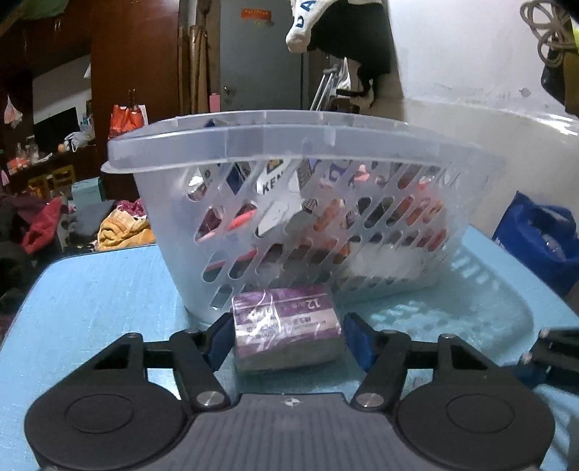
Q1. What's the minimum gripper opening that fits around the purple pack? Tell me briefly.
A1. Width-wise, the purple pack comes in at 0.056 m.

